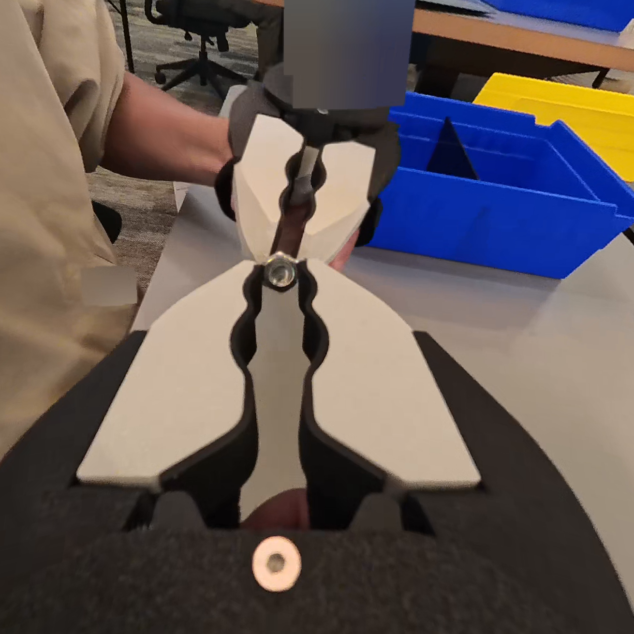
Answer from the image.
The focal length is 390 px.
Question: Which is farther away in this picture, the silver hex nut near [281, 274] or the blue bin near [495, 192]? Answer in JSON.
Answer: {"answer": "blue bin"}

Question: what is distance of the surface at [182, 431] to the camera
(Unit: mm) Answer in JSON.
Answer: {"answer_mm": 70}

Question: How far from the camera would you say the surface at [356, 255] is? (Unit: mm) Answer in JSON.
Answer: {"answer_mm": 420}

Question: farther from camera: the surface at [191, 368] or the surface at [200, 582]? Answer in JSON.
Answer: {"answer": "surface at [191, 368]"}

Question: how far away is the silver hex nut near [281, 274] from the blue bin near [495, 192]
(Unit: mm) Answer in JSON.
Answer: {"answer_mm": 305}

Question: How much distance lies between the surface at [518, 88] and the surface at [356, 255], point to point? (Unit: mm) Answer in JSON.
Answer: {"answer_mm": 473}

Question: Okay, the surface at [619, 295] versus the surface at [477, 39]: which one's closer to the camera? Answer in JSON.
Answer: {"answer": "surface at [619, 295]"}

Question: distance camera the surface at [518, 88]
(Unit: mm) Answer in JSON.
Answer: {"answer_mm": 645}

